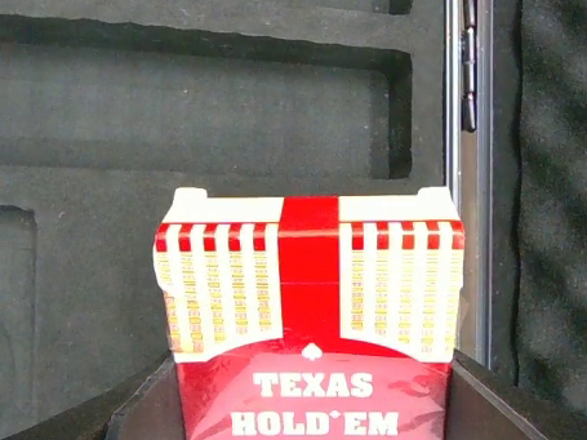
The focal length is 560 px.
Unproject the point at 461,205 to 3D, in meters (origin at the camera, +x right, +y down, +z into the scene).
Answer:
(0.053, -0.004, 0.172)

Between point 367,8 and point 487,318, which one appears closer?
point 487,318

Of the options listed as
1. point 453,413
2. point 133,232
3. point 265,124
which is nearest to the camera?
point 453,413

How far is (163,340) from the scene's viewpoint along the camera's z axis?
6.22 inches

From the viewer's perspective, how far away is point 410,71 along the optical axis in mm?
174

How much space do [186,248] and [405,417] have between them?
62 millimetres

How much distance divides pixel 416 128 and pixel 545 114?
4.3 cm

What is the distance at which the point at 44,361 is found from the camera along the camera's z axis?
0.154 meters

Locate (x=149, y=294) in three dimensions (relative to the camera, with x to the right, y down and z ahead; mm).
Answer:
(-40, 21, 158)

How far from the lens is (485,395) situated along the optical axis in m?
0.097

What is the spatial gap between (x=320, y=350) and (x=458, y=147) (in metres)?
0.085

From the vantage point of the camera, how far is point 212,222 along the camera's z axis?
0.394 ft

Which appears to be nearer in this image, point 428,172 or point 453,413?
point 453,413

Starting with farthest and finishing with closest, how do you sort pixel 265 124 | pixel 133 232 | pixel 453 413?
pixel 265 124, pixel 133 232, pixel 453 413

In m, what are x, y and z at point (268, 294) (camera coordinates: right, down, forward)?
(-0.005, 0.016, 0.120)

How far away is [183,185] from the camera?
0.526 ft

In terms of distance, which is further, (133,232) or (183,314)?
(133,232)

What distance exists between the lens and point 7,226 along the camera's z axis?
6.41 inches

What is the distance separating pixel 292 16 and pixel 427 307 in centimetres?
9.9

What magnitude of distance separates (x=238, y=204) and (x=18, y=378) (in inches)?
3.52

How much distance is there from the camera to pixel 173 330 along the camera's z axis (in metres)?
0.126

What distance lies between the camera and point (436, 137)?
17.3 cm

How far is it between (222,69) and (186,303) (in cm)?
9.1
